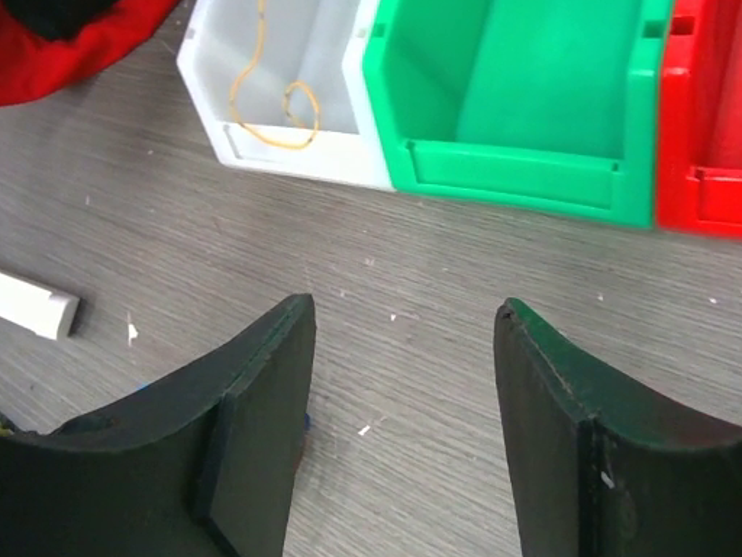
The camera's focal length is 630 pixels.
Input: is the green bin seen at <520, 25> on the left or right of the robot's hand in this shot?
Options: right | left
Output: right
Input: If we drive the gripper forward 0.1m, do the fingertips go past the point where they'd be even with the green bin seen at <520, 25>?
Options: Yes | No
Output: No
